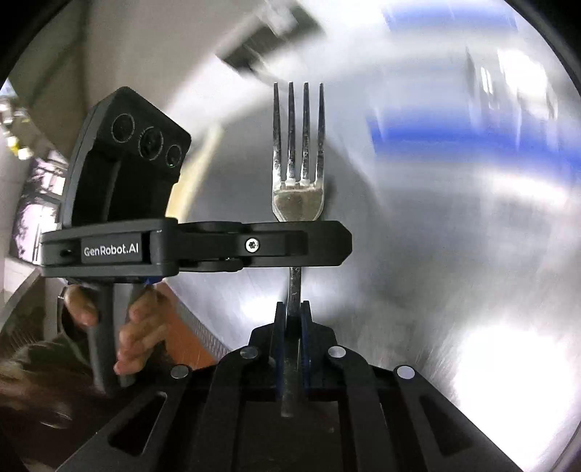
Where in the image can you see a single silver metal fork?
[297,203]

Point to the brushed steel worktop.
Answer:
(454, 290)

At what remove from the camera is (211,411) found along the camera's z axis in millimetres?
52
